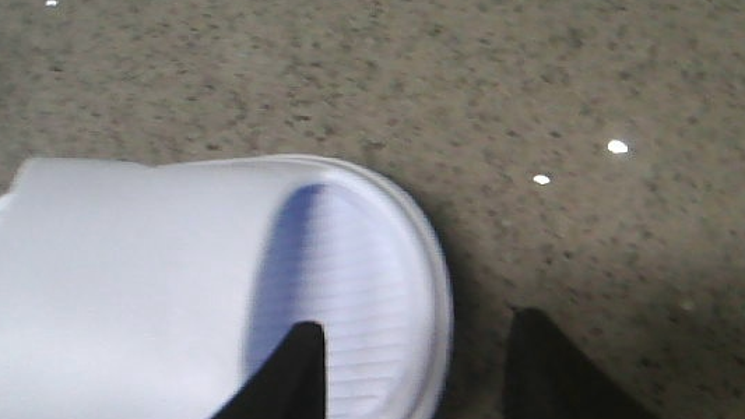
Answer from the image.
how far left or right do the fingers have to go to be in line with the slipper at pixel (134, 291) 7.4 centimetres to the left or so.
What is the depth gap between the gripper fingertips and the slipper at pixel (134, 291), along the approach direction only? Around 6.1 centimetres forward.
